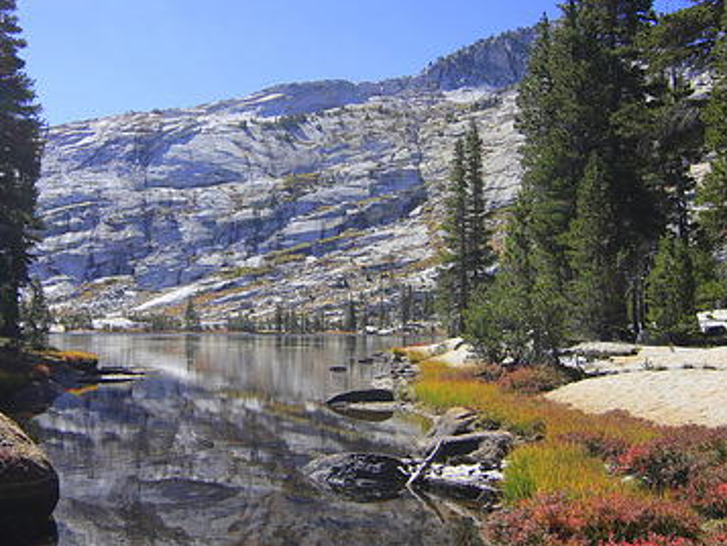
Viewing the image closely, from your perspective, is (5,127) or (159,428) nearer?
(159,428)

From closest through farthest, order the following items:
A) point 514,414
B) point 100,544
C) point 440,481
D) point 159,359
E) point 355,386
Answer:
point 100,544, point 440,481, point 514,414, point 355,386, point 159,359

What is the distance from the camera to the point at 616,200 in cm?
3718

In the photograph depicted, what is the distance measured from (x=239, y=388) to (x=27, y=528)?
87.4ft

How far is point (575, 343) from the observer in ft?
101

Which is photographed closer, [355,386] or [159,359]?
[355,386]

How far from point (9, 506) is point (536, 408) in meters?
16.8

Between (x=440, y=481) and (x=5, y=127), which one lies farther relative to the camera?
(x=5, y=127)

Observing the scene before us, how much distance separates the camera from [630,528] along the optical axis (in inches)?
391

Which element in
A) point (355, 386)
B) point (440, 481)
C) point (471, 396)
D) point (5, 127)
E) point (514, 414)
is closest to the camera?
point (440, 481)

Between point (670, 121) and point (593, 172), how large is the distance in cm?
412

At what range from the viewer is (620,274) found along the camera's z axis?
3692 centimetres

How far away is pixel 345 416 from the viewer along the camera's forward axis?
1131 inches

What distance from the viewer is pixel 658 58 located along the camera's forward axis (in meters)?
32.1

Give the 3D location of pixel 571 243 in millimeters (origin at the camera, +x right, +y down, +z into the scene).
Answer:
(10306, -1613, 34899)

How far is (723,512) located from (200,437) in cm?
1626

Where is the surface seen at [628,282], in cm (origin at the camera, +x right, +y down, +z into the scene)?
(1408, 37, 3793)

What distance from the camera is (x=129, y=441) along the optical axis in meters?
20.9

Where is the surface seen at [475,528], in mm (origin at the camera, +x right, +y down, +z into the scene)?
(2149, 5149, 13918)

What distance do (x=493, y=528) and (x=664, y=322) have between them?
24776 mm

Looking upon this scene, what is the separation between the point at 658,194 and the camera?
3950 cm

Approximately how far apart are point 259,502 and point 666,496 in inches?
321

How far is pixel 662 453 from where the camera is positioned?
546 inches
